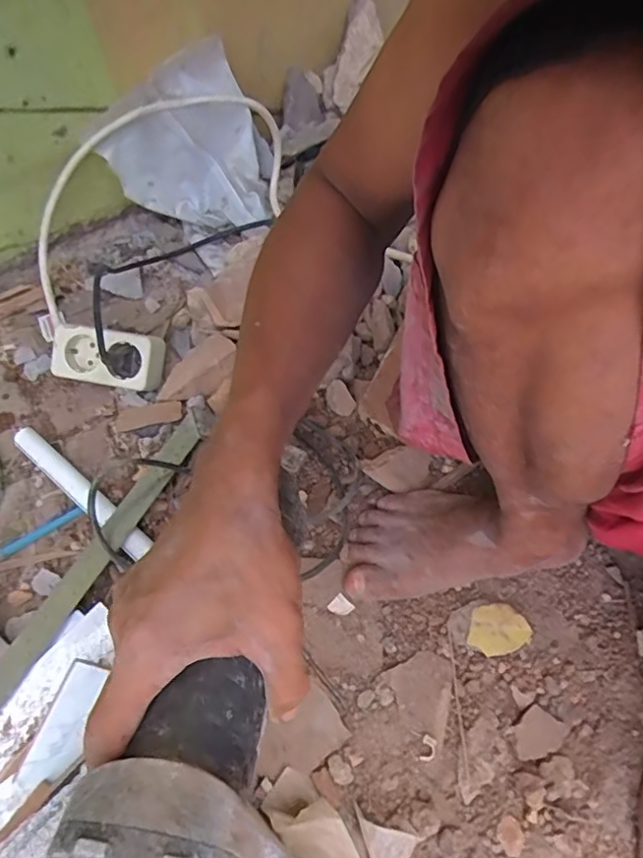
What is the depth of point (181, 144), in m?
0.60
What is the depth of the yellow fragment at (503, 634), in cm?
49.5
